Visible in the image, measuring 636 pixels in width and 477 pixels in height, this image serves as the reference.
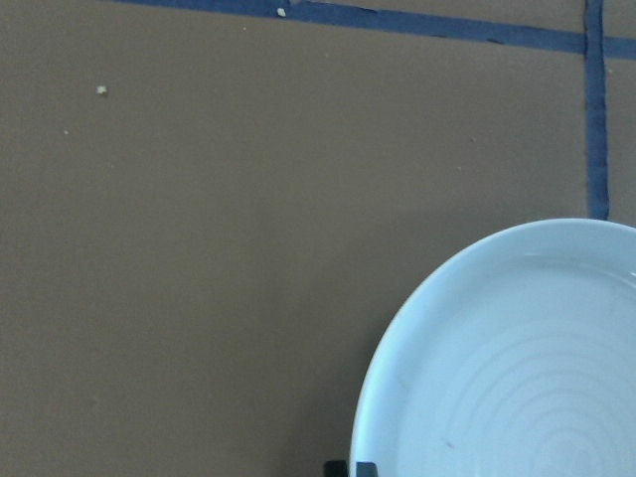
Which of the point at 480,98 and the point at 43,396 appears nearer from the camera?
the point at 43,396

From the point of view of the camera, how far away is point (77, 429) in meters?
0.17

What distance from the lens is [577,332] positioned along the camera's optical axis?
0.18 meters

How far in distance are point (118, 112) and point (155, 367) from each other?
98 mm

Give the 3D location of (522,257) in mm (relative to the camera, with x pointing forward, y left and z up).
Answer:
(174, -77, -6)

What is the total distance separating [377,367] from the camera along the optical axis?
16.6 centimetres

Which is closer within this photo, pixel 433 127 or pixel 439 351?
pixel 439 351

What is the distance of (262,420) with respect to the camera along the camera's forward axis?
0.17 meters

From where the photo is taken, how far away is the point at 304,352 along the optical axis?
0.579ft

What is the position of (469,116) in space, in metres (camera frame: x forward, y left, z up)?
(0.195, -0.064, 0.053)

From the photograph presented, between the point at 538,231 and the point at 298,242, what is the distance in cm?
9.0

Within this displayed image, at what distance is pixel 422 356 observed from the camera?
6.69 inches

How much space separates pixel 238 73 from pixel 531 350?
0.16 meters

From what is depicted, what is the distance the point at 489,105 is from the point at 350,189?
0.07 metres

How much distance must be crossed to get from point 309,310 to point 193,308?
0.04m

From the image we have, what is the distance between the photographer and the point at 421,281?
185 millimetres

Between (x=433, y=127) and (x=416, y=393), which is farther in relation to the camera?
(x=433, y=127)

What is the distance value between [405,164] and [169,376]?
12.3cm

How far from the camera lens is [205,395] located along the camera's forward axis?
171mm

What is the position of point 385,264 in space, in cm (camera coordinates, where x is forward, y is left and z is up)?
(18.4, -2.6, -0.9)

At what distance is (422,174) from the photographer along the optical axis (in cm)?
19.0
